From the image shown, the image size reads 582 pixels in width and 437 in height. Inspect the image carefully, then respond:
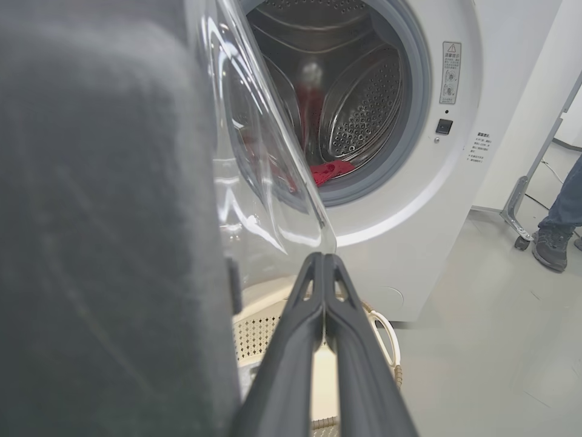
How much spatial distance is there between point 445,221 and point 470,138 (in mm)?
146

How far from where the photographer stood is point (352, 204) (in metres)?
0.493

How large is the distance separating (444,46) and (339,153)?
0.688 feet

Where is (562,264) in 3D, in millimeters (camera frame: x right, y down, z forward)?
(932, 155, 883)

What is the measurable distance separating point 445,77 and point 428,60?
0.109ft

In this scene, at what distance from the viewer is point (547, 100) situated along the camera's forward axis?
2.751 feet

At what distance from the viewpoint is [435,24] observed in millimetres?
350

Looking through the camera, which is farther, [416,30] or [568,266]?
[568,266]

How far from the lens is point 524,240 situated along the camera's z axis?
95.6 cm

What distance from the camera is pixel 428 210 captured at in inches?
18.64

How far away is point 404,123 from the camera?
1.357 ft

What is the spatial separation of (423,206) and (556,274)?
868 millimetres

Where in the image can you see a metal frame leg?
(513,201)

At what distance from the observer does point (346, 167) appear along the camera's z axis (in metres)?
0.482

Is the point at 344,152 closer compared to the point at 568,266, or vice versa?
the point at 344,152

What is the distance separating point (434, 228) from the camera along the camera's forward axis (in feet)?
1.619

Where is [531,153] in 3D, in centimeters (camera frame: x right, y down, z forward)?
(83.1, -23.0, 92.5)

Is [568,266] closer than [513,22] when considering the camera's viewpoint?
No
